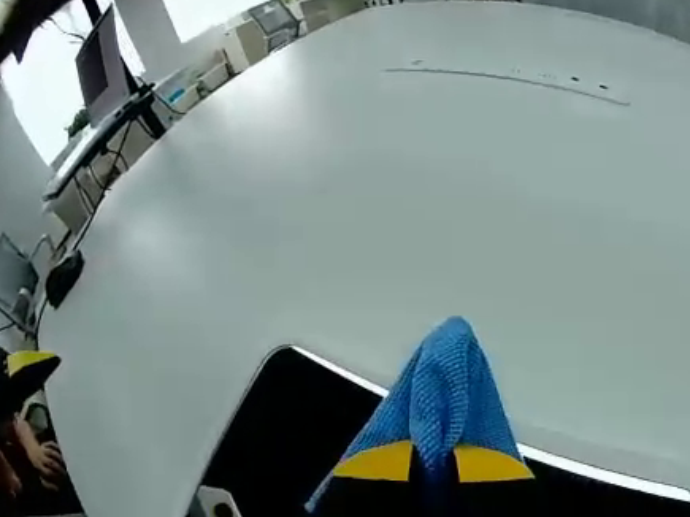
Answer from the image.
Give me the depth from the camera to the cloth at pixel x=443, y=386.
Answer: Approx. 9.6 centimetres
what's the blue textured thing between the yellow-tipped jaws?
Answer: It's a blue cloth.
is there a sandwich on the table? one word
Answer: No
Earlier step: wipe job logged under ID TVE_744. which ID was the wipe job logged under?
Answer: TVE_744
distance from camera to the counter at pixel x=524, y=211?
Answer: Approx. 17.8 centimetres
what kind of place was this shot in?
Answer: Indoor office or lab
